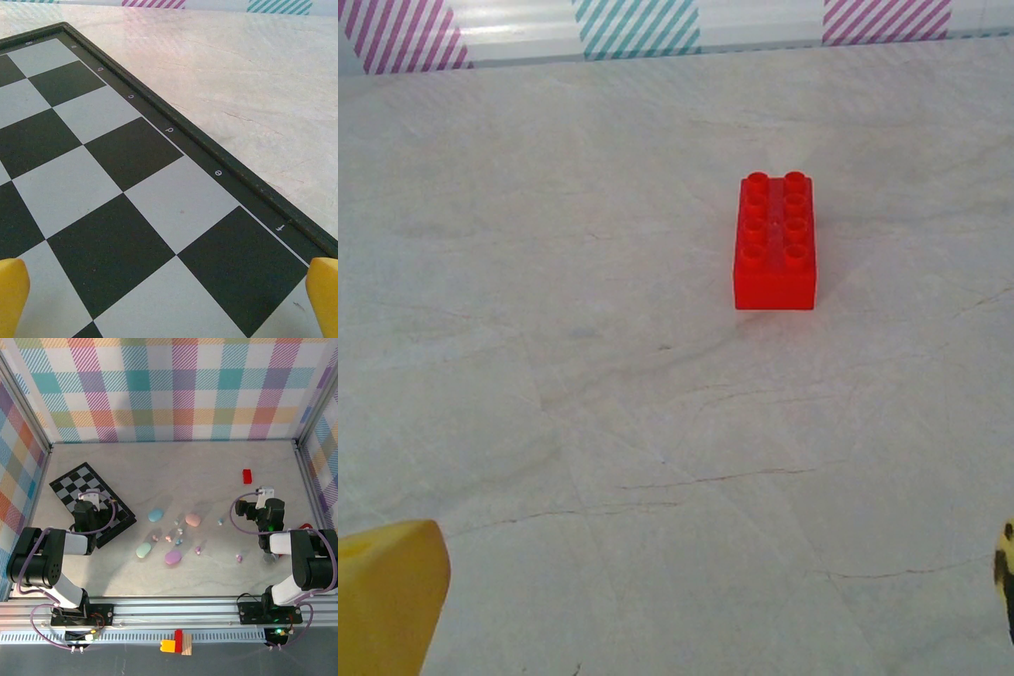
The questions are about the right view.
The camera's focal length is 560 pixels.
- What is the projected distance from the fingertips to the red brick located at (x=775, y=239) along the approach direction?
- Around 14.9 centimeters to go.
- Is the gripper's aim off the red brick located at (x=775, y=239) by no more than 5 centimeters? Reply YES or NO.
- YES
